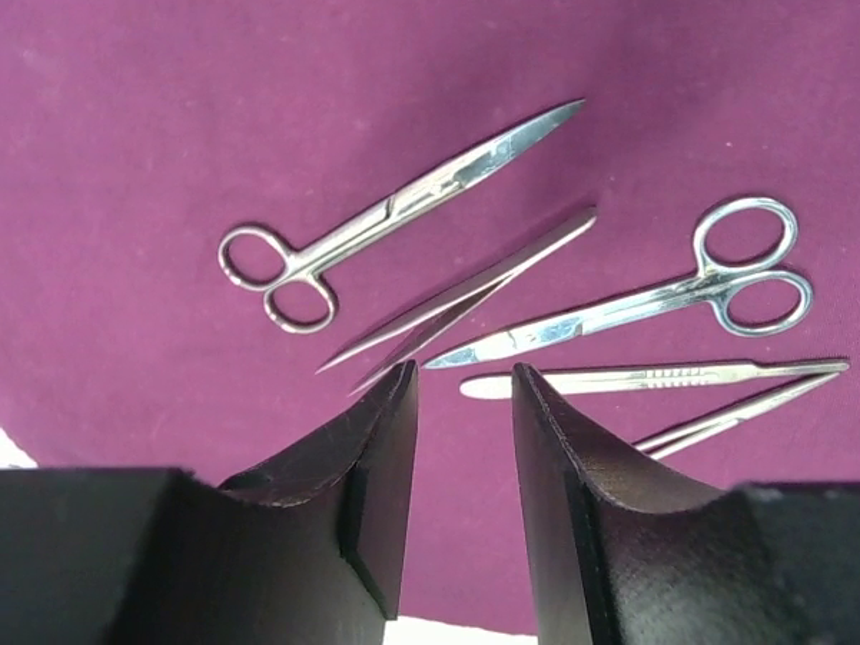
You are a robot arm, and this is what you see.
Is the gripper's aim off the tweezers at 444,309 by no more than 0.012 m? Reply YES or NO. NO
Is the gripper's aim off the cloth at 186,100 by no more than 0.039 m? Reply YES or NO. NO
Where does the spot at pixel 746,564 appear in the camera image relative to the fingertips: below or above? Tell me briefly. The spot at pixel 746,564 appears below the fingertips in the camera image.
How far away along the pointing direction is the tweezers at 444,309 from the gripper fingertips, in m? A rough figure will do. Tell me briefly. 0.05 m more.
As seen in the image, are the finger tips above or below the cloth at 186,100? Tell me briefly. The finger tips appear below the cloth at 186,100 in the image.
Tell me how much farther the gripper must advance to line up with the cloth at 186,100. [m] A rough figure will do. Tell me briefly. 0.07 m.
